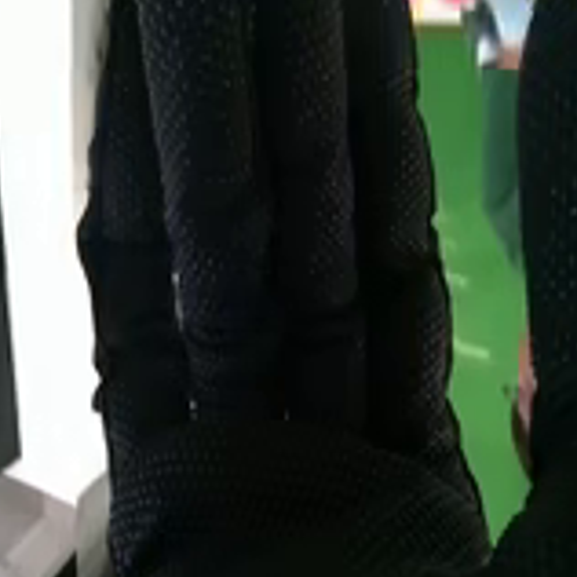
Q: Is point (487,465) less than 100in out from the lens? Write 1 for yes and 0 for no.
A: 1
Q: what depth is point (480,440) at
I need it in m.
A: 1.135m
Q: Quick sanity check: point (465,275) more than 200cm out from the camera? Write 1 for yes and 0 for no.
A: 0
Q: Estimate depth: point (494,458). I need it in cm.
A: 111.8cm
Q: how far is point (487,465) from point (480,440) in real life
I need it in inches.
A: 1.7in
